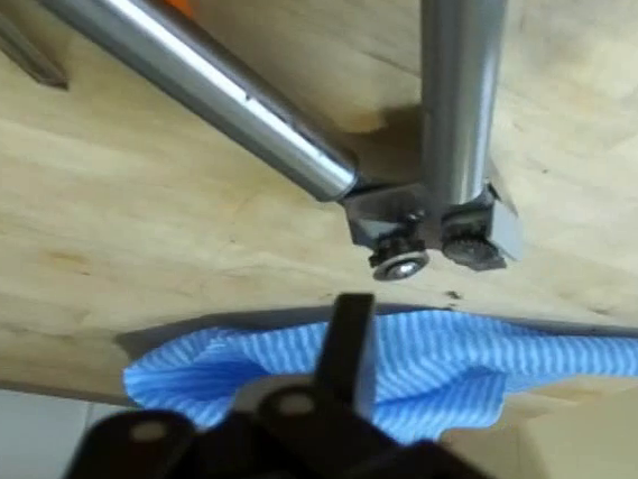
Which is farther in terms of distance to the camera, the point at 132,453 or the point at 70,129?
the point at 70,129

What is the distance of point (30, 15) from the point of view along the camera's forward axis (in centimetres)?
23.2

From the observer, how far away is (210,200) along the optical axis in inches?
12.75

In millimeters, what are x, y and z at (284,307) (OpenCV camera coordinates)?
(-17, 35, 428)

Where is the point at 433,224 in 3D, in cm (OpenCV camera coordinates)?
(3.9, -0.5, 27.7)

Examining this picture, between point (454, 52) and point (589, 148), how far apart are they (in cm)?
10.9

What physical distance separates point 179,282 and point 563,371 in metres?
0.20

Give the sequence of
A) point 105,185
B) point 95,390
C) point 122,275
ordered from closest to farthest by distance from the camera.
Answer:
1. point 105,185
2. point 122,275
3. point 95,390

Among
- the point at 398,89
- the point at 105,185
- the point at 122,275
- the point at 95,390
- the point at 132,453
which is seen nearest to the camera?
the point at 132,453

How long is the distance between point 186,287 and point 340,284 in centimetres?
7.4

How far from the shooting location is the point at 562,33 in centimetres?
21.7

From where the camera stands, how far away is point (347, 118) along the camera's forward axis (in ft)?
0.87

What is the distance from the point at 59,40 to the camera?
242 mm

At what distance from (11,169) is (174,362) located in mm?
167

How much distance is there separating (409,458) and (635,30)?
162 millimetres

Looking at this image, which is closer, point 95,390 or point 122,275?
point 122,275

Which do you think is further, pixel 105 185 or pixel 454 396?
pixel 454 396

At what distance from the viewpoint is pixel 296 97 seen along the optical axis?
256 mm

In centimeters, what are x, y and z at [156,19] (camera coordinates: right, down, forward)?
(-3.6, -5.0, 19.5)

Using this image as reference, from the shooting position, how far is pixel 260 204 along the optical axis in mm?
325

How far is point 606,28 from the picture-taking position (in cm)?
21.4

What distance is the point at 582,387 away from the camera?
544mm
